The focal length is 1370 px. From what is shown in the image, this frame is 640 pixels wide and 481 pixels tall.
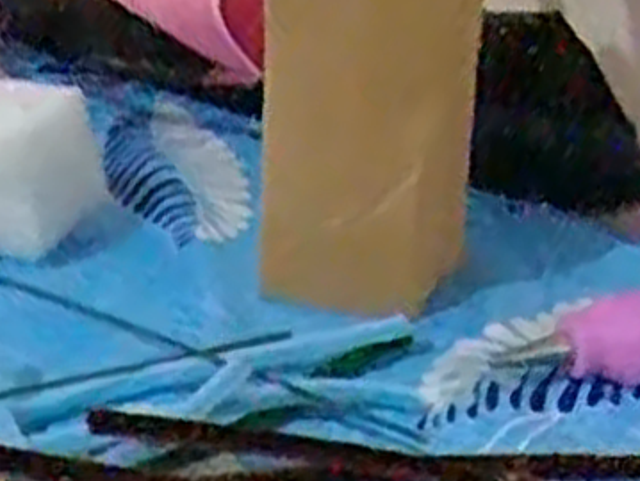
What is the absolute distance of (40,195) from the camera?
46.9 cm

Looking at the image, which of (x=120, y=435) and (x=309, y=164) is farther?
(x=309, y=164)

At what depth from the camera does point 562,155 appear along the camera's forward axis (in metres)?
0.530

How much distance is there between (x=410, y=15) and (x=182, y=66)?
21.4cm

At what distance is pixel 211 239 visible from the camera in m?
0.494

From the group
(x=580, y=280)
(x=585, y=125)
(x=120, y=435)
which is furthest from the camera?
(x=585, y=125)

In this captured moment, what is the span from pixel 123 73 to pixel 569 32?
0.670 feet

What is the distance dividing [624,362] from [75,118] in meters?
0.210

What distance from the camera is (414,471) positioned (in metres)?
0.362

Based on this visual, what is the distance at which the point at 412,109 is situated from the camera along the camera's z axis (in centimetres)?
43.1

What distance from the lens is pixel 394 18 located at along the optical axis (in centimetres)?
41.6

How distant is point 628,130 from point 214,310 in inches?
7.52

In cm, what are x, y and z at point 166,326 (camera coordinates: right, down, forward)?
(-4.9, 2.8, 43.8)

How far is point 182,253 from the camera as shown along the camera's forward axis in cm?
48.4

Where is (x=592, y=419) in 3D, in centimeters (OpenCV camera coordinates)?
(8.1, 5.3, 40.4)

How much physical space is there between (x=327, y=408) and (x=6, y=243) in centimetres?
14.9

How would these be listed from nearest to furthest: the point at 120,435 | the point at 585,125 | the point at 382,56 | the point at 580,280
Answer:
the point at 120,435, the point at 382,56, the point at 580,280, the point at 585,125

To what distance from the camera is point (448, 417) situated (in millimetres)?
401

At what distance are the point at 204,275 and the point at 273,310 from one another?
0.037m

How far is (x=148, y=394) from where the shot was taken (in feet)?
1.327

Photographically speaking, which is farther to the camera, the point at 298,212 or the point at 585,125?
the point at 585,125

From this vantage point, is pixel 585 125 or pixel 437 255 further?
pixel 585 125

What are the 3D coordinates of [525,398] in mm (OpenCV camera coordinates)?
(61, 47, 407)
